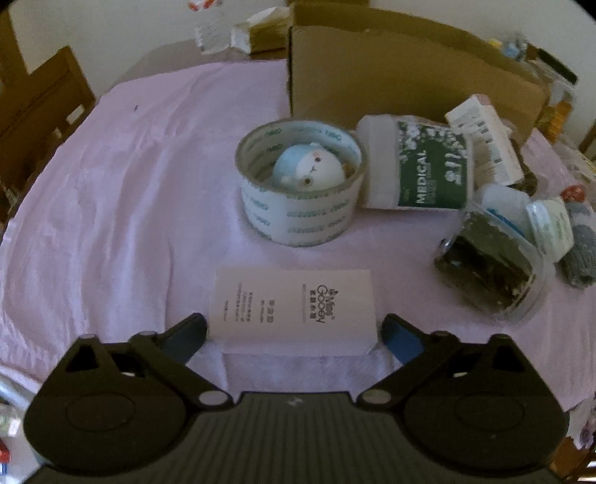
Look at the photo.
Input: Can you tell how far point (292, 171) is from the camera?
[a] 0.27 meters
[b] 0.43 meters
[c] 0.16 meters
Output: [c]
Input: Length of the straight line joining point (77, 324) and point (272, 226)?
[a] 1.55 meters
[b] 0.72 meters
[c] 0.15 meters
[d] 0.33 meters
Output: [c]
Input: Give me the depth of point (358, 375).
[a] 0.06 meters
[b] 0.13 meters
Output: [b]
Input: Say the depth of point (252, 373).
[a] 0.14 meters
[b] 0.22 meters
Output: [a]
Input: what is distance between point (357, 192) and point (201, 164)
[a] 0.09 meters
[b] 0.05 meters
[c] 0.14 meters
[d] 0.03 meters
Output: [c]
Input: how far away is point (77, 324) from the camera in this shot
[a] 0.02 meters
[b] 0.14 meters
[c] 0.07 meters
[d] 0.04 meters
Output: [b]
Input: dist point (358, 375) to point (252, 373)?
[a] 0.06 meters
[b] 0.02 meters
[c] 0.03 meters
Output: [a]
